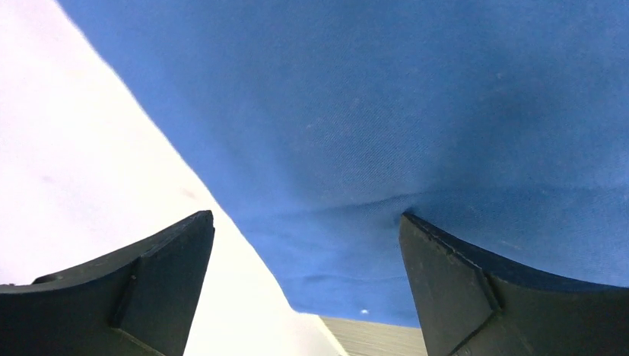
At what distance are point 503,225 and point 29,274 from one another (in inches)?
10.90

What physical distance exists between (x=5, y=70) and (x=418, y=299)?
10.62 inches

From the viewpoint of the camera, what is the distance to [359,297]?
0.641 feet

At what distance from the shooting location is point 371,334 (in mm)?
243

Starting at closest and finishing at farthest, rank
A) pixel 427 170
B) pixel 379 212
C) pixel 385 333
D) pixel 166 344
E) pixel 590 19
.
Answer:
pixel 590 19 < pixel 166 344 < pixel 427 170 < pixel 379 212 < pixel 385 333

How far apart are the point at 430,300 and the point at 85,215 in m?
0.235

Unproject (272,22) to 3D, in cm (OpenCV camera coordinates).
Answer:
(-1.4, -5.3, 11.2)

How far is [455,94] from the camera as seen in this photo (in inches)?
4.05

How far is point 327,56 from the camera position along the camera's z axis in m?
0.112

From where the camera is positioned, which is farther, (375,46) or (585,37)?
(375,46)

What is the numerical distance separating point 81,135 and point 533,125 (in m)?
0.262

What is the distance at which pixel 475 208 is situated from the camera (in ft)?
0.418

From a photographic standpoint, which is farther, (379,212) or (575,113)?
(379,212)

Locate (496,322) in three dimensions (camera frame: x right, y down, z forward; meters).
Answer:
(0.041, 0.032, 0.073)

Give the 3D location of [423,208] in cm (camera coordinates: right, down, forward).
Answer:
(4.6, 1.3, 13.9)

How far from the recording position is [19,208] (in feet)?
0.680

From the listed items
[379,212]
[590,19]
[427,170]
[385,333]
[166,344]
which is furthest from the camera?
[385,333]

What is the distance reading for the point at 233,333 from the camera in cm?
30.4

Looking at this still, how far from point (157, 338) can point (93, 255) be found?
0.181 m

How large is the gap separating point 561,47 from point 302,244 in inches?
5.40

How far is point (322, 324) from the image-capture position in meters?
0.280

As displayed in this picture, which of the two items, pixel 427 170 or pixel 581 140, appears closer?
pixel 581 140

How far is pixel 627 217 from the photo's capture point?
0.343 ft
